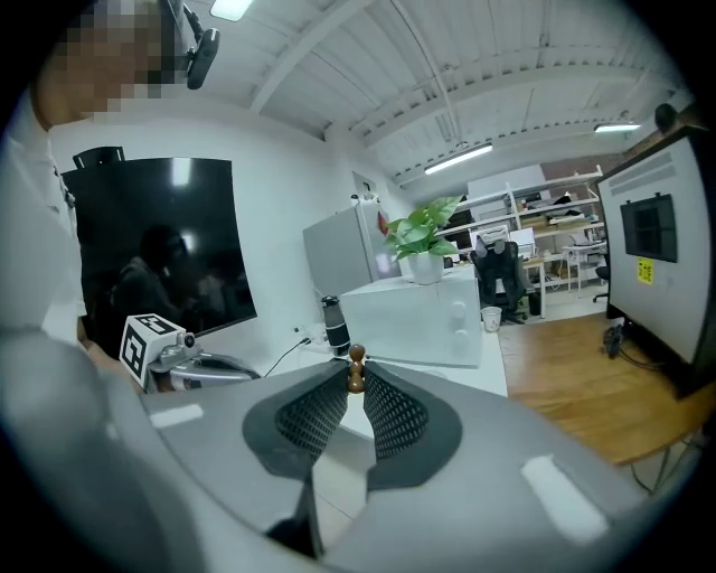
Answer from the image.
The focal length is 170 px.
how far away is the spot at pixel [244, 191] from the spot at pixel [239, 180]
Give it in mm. 94
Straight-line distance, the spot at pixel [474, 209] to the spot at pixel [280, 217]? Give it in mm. 4607
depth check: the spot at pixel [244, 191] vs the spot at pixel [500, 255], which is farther spot at pixel [500, 255]
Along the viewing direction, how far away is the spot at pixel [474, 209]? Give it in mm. 3674
